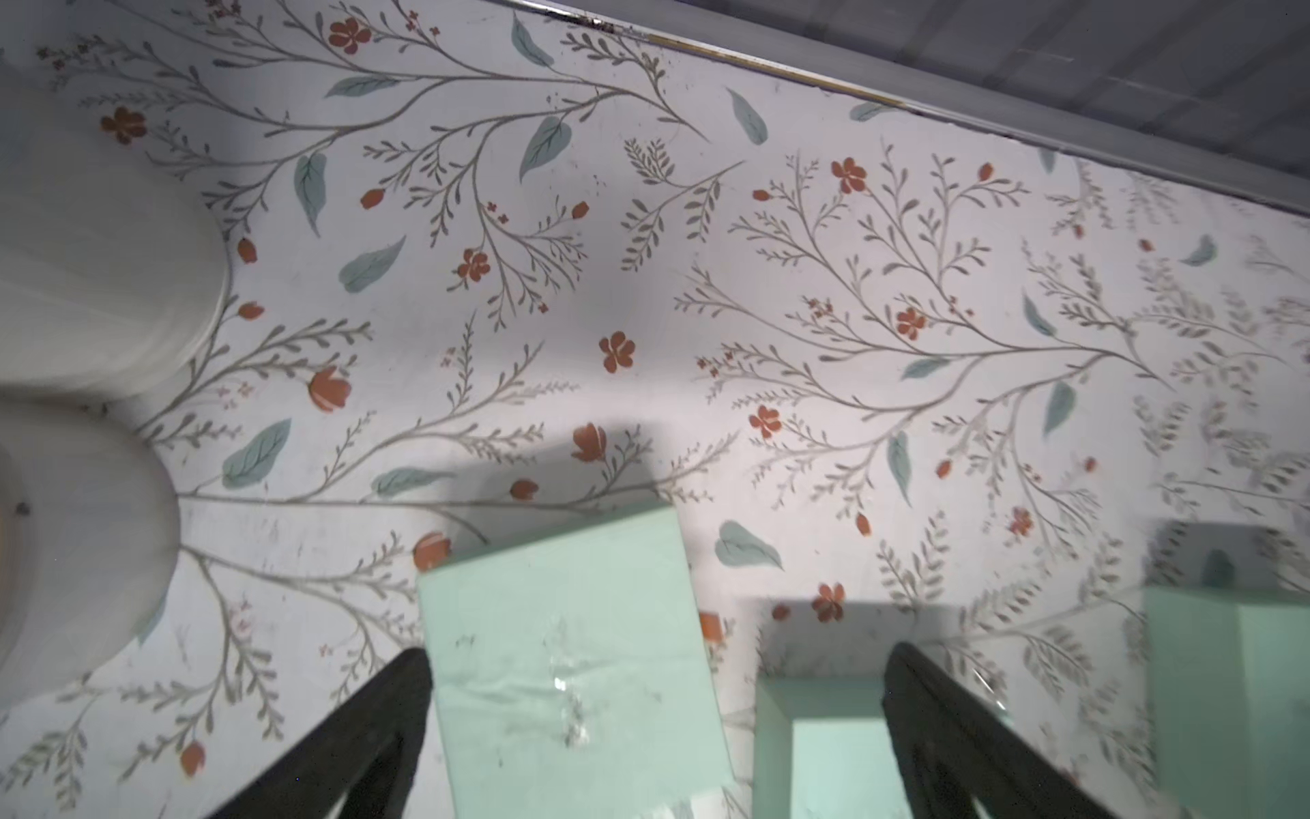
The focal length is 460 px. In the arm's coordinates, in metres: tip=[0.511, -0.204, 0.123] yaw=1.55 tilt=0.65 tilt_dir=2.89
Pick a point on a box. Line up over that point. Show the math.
Box: pixel (561, 621)
Going straight down, the gripper lands at: (620, 594)
Gap right in the picture ≈ -0.020 m
Gap up in the picture ≈ -0.007 m
Picture right, in the arm's axes = (cos(yaw), sin(yaw)) = (cos(1.55), sin(1.55)) = (0.021, 1.000)
Picture up, in the arm's axes = (-sin(yaw), cos(yaw)) = (-1.000, 0.021)
Move = gap right × picture right + gap up × picture up = -0.020 × (0.021, 1.000) + (-0.007) × (-1.000, 0.021) = (0.007, -0.020) m
New position = tip + move = (0.511, -0.204) + (0.007, -0.020) = (0.518, -0.224) m
Distance to move = √(0.007² + (-0.020)²) = 0.021 m
Lined up to begin with (within 0.02 m)? 0.021 ≥ 0.02, so no
